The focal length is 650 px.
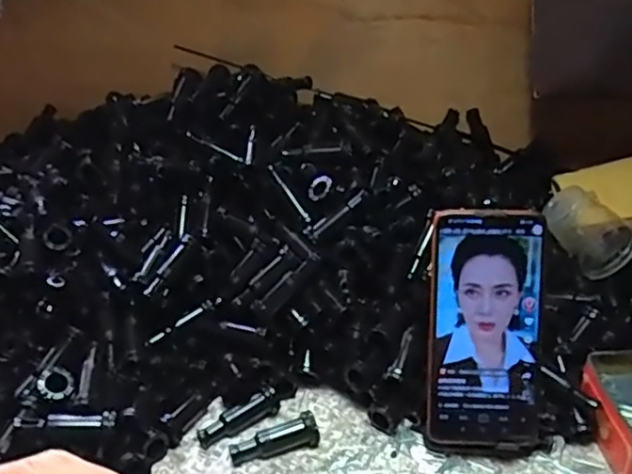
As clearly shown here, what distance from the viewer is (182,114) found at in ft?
2.164

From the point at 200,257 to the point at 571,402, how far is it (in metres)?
0.318

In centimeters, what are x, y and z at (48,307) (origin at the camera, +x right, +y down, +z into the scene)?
(-21.4, 5.6, 52.0)

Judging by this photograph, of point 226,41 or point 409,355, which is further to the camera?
point 226,41

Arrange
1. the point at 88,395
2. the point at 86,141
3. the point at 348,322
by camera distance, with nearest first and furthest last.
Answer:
the point at 88,395 → the point at 348,322 → the point at 86,141

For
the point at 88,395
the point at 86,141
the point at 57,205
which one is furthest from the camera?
the point at 86,141

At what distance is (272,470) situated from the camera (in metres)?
0.472

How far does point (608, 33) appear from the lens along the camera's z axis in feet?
1.984

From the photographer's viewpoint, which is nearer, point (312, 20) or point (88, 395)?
point (88, 395)

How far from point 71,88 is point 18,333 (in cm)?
32.8

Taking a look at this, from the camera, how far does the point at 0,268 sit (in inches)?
21.49

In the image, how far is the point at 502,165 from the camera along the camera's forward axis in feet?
2.399

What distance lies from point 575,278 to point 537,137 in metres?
0.204

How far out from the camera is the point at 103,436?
17.65 inches

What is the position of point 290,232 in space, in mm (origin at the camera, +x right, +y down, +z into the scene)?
(-23, -4, 574)

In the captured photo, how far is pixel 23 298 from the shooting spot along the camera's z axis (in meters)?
0.538

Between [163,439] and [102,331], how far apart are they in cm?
10.6

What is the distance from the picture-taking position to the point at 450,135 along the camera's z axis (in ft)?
2.329

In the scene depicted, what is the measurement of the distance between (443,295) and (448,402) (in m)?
0.078

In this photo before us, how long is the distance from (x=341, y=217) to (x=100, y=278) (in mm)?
212

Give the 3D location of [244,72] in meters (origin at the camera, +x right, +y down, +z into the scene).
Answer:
(-0.077, -0.175, 0.693)

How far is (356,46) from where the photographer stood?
70.3 centimetres

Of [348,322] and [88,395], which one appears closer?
[88,395]
